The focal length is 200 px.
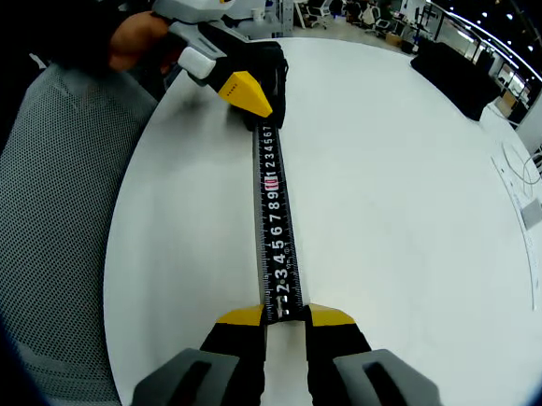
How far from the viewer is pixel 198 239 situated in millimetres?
150

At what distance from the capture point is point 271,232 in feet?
0.438

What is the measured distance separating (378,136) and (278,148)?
0.401 feet

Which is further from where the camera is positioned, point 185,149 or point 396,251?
point 185,149

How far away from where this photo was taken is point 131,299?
0.126 metres

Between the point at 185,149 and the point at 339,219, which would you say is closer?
the point at 339,219

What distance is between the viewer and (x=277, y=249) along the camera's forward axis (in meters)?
0.127

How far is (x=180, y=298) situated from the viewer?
12.8 centimetres

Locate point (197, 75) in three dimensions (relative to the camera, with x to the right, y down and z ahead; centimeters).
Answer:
(-6.5, -11.3, 13.9)

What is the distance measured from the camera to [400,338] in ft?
0.332

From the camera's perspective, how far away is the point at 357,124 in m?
0.205

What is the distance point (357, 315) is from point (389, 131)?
20.7cm

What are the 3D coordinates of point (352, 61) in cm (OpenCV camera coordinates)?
(16.4, -29.9, 30.9)

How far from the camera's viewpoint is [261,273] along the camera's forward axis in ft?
0.426

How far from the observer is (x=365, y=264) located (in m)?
0.133

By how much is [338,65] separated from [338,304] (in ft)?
1.246

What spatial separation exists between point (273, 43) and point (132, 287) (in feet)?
0.858

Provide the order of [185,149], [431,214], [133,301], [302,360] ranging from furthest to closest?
[185,149]
[431,214]
[133,301]
[302,360]

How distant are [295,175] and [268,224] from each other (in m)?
0.058

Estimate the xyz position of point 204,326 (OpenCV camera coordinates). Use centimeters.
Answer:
(-5.0, 8.8, 11.8)

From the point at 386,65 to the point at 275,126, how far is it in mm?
372

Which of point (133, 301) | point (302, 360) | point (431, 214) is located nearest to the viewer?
point (302, 360)

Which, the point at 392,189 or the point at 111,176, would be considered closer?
the point at 392,189
